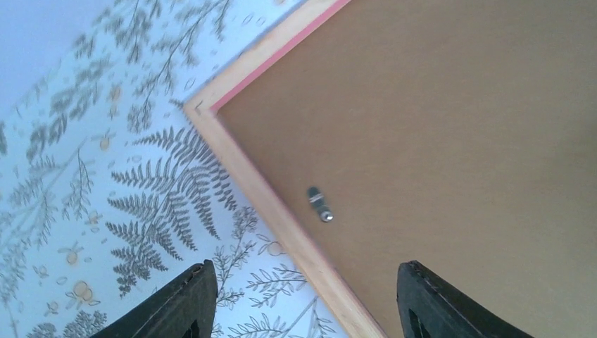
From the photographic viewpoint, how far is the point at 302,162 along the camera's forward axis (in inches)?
8.00

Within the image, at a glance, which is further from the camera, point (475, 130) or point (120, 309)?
point (120, 309)

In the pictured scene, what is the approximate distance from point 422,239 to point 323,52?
140 mm

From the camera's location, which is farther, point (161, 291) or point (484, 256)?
point (484, 256)

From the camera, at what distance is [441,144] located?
188 millimetres

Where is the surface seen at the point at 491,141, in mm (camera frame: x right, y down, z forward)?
(116, -16, 183)

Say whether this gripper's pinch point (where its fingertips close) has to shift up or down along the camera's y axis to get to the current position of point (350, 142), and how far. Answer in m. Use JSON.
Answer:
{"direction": "up", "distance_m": 0.051}

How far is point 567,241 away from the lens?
0.166m

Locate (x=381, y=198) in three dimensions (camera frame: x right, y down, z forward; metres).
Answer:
(0.051, 0.019, 0.190)

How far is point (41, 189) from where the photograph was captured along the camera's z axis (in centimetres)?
24.2

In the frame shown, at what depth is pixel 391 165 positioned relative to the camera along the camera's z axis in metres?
0.192

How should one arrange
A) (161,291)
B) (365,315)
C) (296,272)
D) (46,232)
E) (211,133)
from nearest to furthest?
(161,291) → (365,315) → (296,272) → (211,133) → (46,232)

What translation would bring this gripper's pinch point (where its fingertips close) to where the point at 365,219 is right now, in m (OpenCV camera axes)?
(0.039, -0.003, 0.094)

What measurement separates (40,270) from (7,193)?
7.4cm

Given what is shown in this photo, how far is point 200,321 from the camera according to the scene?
8.3 cm

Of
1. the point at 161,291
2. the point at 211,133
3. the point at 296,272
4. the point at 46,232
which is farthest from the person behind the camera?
the point at 46,232

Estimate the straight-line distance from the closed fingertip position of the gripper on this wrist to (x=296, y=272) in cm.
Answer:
10.2

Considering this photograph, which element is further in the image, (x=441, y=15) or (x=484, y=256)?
(x=441, y=15)

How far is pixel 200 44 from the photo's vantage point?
23.7 centimetres

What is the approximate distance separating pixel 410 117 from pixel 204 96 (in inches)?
5.64

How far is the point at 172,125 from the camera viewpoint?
0.229 metres

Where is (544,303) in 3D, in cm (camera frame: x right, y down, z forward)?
(13.3, 7.3, 16.3)

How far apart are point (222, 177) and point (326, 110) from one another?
0.086 metres

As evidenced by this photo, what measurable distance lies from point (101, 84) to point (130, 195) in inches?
3.93

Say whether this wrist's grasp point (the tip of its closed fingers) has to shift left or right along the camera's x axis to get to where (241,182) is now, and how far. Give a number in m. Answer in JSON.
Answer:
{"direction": "left", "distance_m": 0.042}

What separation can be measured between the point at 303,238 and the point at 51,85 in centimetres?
25.4

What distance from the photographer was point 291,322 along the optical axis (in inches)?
7.35
